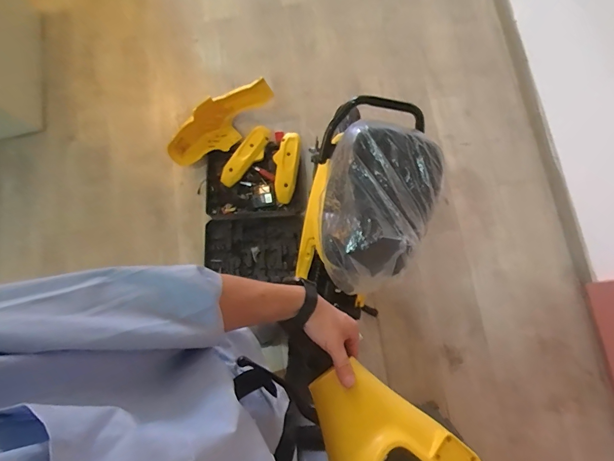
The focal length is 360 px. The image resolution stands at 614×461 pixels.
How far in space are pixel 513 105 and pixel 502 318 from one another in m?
0.91

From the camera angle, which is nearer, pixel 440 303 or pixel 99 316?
pixel 99 316

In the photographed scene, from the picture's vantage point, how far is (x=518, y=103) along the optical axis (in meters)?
1.59

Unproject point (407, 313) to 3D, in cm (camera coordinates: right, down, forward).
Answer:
(39.2, 32.4, 142.2)

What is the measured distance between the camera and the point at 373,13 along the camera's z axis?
1630 mm

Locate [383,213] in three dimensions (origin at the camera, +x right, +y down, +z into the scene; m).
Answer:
(0.163, -0.035, 0.771)

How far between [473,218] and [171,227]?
1.28 m

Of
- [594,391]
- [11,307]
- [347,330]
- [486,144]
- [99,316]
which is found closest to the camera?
[11,307]

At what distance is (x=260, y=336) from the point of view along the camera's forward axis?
117.0 centimetres

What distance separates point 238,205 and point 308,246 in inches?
19.43

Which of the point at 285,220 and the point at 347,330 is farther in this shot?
the point at 285,220

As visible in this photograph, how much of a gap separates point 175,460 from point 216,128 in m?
1.41

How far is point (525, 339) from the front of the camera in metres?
1.39

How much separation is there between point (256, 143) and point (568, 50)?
1327 millimetres

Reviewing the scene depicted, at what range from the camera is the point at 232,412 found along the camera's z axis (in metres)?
0.35

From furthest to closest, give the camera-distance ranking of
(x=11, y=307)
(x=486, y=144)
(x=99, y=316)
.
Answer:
(x=486, y=144)
(x=99, y=316)
(x=11, y=307)

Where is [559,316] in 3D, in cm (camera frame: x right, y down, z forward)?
(97.0, 32.8, 139.9)

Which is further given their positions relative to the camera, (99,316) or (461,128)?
(461,128)

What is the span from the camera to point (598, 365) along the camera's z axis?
133.2 cm

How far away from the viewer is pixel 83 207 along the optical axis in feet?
4.90

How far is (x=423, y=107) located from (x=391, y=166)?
3.028ft

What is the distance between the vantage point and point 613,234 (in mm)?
1357

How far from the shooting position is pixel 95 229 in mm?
1571
